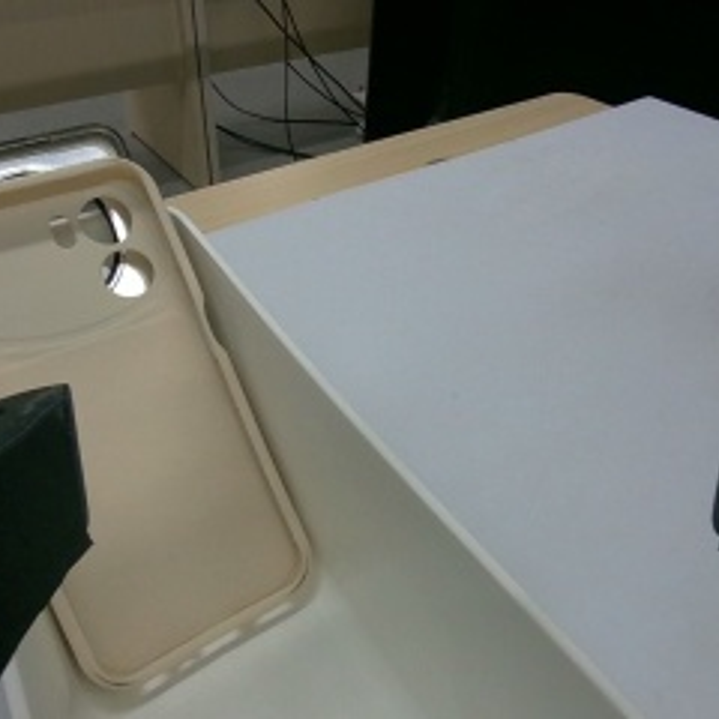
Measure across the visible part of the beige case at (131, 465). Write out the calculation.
Real size ~ 17.3 cm
Edges: (10, 181), (212, 652)
Apparent size = sqrt((212 - 10)**2 + (652 - 181)**2) = 512 px
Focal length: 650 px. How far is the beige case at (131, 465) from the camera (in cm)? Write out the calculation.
Depth = focal length * real size / apparent size = 650 * 17.3 / 512 = 22.0 cm
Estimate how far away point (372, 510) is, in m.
0.181
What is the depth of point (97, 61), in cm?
150.0
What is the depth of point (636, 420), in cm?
31.0
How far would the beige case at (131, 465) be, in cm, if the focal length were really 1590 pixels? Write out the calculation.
Depth = focal length * real size / apparent size = 1590 * 17.3 / 512 = 53.7 cm
